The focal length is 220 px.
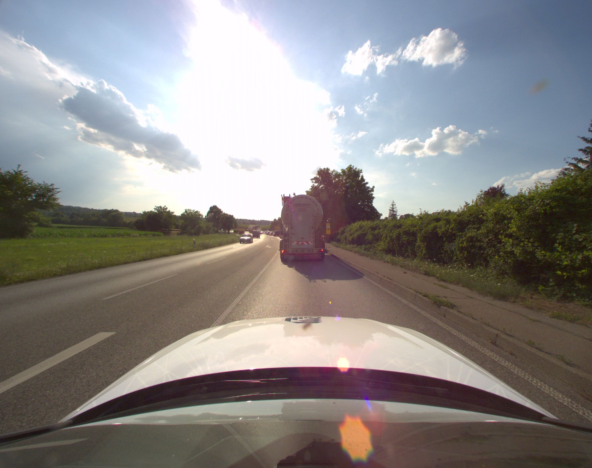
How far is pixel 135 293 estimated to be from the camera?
5.72 metres

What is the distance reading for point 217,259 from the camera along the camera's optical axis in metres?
13.3

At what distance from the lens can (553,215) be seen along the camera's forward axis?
4729 millimetres

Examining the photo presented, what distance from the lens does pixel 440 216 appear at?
976 cm

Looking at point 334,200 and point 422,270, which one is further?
point 334,200

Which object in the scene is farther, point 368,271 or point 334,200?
point 334,200

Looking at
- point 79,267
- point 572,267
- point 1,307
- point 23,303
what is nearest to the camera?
point 572,267

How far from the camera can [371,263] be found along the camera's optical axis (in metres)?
10.2

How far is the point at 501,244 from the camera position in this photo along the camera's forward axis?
5.87 metres

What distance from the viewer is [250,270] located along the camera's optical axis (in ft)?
31.0

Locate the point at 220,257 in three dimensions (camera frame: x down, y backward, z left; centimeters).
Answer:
(159, -1465, 528)

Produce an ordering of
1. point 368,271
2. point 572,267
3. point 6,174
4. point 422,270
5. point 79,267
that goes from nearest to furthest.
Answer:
point 572,267, point 422,270, point 368,271, point 79,267, point 6,174

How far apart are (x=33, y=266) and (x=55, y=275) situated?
116 cm

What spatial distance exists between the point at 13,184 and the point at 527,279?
48.7 meters

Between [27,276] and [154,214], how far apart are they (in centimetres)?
7567

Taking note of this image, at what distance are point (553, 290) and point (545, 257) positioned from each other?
650 millimetres

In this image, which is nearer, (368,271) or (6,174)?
(368,271)

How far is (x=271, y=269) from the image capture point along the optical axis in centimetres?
942

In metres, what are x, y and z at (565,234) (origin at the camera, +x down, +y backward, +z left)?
(0.03, -4.39, -5.27)

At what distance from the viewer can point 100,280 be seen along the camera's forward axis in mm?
7462

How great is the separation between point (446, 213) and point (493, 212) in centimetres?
397

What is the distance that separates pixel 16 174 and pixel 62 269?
35.4 metres

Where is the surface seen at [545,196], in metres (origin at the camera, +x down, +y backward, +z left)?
(-0.79, -4.89, -5.43)
